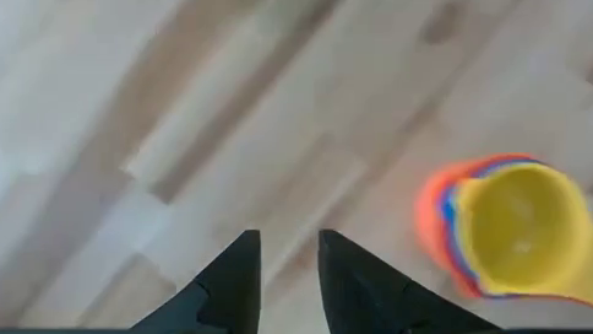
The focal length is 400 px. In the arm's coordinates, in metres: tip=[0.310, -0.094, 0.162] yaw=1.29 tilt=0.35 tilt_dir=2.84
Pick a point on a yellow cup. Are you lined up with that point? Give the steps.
Yellow cup: at (525, 229)
Where the gripper would land: (271, 207)
Error right in the picture: about 0.150 m
Error up in the picture: about -0.011 m
Picture right, in the arm's axes = (cos(yaw), sin(yaw)) = (cos(1.29), sin(1.29)) = (0.277, 0.961)
Picture up, in the arm's axes = (-sin(yaw), cos(yaw)) = (-0.961, 0.277)
Move = error right * picture right + error up * picture up = 0.150 * (0.277, 0.961) + (-0.011) * (-0.961, 0.277) = (0.052, 0.141) m
New position = tip + move = (0.310, -0.094) + (0.052, 0.141) = (0.362, 0.047) m
Distance to move = sqrt(0.052^2 + 0.141^2) = 0.150 m
Lined up (within 0.02 m)? 0.150 >= 0.02, so no
